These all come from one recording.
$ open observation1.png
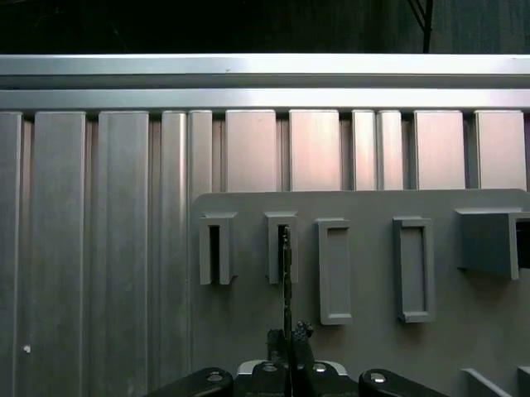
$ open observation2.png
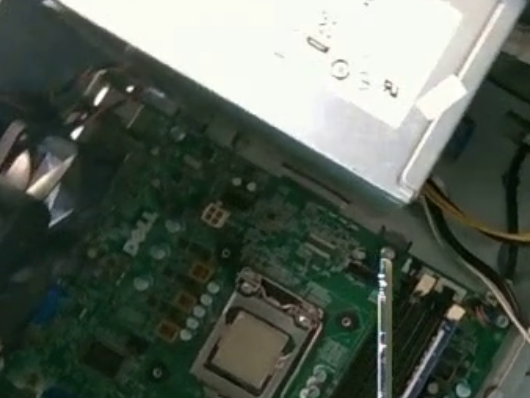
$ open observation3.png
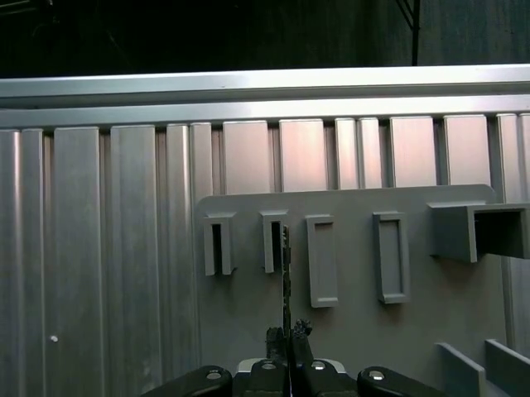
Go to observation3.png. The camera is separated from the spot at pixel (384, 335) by 22.1 cm.
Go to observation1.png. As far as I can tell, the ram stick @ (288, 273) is 16.6 cm from the camera.
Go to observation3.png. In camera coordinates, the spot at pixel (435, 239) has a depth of 22.1 cm.
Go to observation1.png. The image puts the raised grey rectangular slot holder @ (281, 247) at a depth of 18.2 cm.
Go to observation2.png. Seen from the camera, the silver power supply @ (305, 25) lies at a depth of 20.2 cm.
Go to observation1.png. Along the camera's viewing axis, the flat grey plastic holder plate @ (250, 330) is 19.3 cm out.
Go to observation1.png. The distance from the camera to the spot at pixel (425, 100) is 20.6 cm.
